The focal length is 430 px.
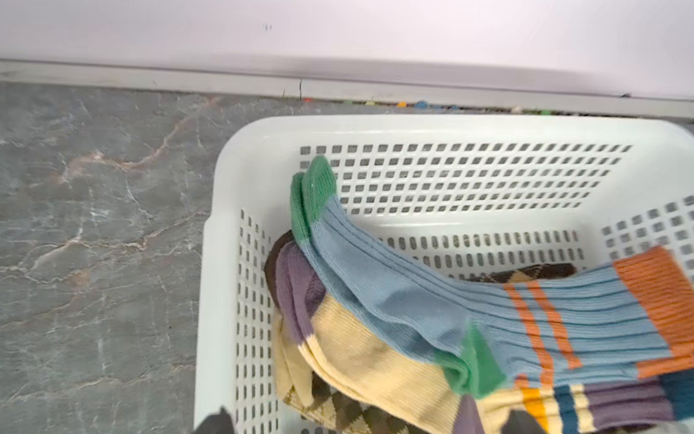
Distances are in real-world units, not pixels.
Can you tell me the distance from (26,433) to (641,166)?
0.472m

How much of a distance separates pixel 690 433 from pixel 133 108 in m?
0.500

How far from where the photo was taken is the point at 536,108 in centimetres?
44.1

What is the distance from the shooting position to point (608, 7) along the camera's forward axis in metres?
0.353

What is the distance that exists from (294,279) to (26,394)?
0.203 metres

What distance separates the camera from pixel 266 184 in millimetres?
288

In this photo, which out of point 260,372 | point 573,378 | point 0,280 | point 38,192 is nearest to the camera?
point 260,372

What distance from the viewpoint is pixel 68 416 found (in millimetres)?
298

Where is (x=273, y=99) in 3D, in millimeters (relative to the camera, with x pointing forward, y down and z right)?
(395, -103, -68)

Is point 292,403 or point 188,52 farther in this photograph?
point 188,52

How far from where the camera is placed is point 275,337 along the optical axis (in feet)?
0.949

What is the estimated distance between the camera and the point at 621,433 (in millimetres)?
332

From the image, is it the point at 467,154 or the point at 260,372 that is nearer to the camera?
the point at 260,372

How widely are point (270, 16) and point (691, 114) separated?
0.463 metres

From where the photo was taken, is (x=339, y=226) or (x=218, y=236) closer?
(x=218, y=236)

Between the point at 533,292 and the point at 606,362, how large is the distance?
0.202ft

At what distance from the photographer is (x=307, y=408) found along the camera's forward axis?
0.278 meters

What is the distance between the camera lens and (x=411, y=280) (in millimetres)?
296

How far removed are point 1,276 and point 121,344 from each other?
100mm

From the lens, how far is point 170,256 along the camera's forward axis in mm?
339

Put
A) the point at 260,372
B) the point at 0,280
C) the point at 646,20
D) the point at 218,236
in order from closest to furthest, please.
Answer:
the point at 218,236 → the point at 260,372 → the point at 0,280 → the point at 646,20

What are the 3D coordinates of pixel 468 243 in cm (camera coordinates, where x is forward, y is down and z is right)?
(37.1, 2.1, 10.7)

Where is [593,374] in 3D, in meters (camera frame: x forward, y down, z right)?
(0.294, 0.100, 0.169)
